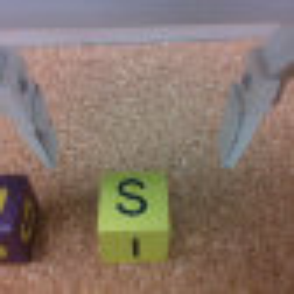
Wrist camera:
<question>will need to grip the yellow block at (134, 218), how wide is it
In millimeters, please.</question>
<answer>31</answer>
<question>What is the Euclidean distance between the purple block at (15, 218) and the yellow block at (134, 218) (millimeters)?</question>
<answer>55</answer>
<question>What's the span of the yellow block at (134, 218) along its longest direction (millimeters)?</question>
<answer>44</answer>
